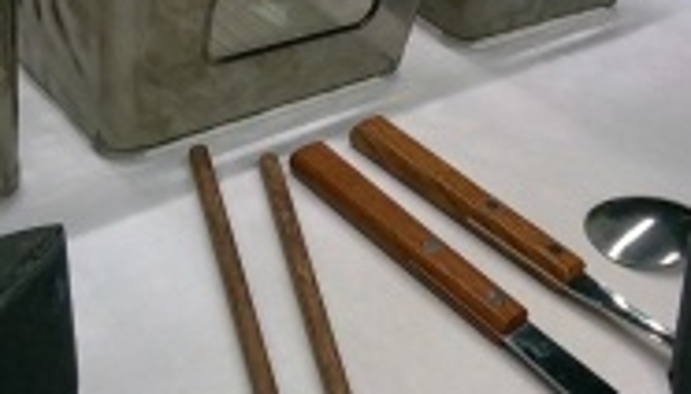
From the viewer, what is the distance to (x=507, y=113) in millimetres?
360

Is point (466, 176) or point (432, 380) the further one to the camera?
point (466, 176)

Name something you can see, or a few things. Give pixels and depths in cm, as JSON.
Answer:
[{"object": "chopsticks", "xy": [269, 380], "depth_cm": 21.4}]

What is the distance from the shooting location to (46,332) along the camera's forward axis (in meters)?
0.085

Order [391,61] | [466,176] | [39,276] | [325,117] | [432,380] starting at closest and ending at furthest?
1. [39,276]
2. [432,380]
3. [466,176]
4. [325,117]
5. [391,61]

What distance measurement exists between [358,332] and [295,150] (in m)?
0.089

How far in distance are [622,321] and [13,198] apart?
0.653 feet

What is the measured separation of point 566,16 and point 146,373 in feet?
1.092

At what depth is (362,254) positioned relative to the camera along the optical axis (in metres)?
0.267

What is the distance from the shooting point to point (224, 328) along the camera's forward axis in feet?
0.756

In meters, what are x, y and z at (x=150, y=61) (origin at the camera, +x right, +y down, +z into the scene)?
(-0.062, -0.043, 0.256)

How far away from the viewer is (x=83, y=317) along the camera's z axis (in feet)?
0.725

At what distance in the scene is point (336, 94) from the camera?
339 mm

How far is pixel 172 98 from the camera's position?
0.895 feet

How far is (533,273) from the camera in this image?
27.8cm

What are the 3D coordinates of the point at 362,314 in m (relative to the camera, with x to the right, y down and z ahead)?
(0.005, 0.036, 0.246)

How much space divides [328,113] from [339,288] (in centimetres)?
9.7

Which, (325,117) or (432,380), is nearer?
(432,380)
